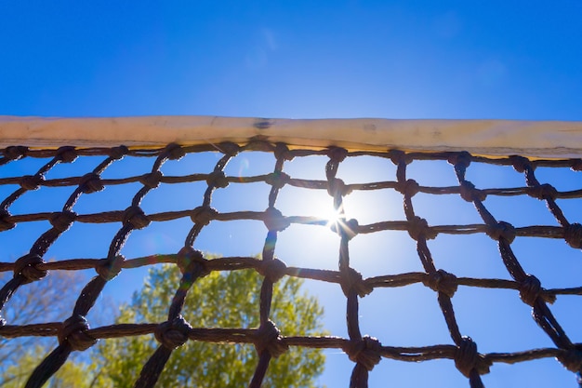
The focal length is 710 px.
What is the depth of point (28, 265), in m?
0.360
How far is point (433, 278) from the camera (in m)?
0.339
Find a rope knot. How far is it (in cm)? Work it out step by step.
Position in the image: (76, 333)
Edge pixels: (64, 321), (89, 347)
Span in pixels = sqrt((89 - 64)^2 + (347 - 321)^2) = 36 px
Real span ≈ 1.6 cm
Distance from the camera = focal length * real span / span in pixels = 710 * 1.6 / 36 = 31.6 cm
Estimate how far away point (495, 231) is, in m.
0.371
